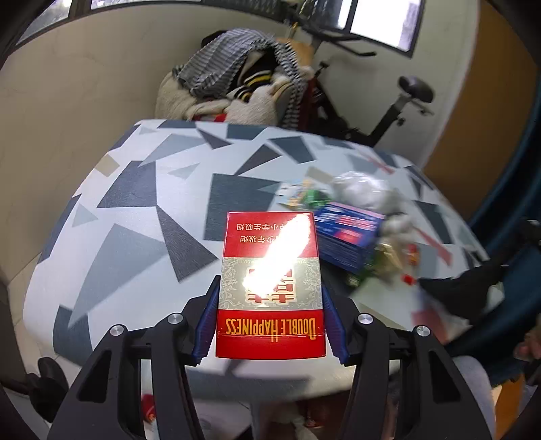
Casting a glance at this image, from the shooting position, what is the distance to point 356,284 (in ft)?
0.786

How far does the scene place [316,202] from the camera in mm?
314

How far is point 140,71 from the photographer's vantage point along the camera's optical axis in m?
0.612

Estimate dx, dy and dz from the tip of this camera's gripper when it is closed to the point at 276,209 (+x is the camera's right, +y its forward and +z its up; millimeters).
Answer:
(12, 180, 58)

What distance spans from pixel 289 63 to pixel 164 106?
55.5cm

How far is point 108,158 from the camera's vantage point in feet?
1.084

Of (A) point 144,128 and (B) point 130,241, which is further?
(A) point 144,128

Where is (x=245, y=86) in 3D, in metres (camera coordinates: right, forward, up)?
(-0.087, 0.659, 0.521)

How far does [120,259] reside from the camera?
0.204 m

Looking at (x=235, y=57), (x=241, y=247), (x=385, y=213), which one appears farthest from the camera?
(x=235, y=57)

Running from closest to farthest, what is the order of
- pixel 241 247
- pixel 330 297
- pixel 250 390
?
1. pixel 330 297
2. pixel 241 247
3. pixel 250 390

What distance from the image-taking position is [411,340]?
0.060 metres

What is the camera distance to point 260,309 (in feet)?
0.323

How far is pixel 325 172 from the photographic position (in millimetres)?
418

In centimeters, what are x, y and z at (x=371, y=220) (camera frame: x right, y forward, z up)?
(12.3, 22.8, 0.5)

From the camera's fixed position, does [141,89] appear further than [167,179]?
Yes

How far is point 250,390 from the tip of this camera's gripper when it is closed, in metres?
0.120

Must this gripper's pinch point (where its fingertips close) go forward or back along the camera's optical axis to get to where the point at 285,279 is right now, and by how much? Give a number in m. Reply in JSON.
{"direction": "back", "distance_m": 0.024}

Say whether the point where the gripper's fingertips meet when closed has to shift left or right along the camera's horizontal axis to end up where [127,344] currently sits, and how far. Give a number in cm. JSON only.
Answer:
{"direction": "left", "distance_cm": 5.6}

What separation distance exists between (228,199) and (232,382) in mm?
245

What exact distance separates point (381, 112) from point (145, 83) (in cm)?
133.4

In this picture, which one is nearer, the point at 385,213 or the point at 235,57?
the point at 385,213

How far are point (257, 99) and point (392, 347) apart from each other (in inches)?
28.44

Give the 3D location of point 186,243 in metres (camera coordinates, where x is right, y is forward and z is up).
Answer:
(-0.102, 0.241, -0.024)

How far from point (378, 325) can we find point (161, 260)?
0.743 ft

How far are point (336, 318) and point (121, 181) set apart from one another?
37.8 centimetres

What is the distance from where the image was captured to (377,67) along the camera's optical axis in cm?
88.2
